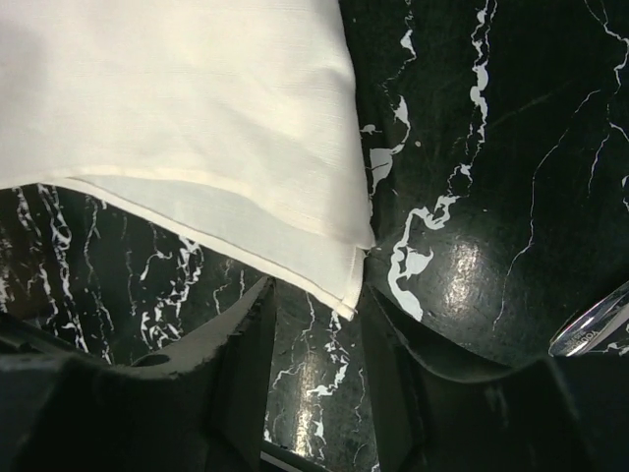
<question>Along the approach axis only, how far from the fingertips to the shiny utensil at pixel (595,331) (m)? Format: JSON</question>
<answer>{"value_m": 0.010}</answer>
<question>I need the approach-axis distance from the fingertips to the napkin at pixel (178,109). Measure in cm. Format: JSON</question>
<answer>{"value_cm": 15.5}</answer>
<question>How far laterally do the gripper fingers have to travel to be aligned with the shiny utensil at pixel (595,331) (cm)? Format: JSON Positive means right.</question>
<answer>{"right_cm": 14.7}</answer>
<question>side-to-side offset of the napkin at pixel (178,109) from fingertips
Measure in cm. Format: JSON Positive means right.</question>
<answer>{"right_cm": -9.3}</answer>
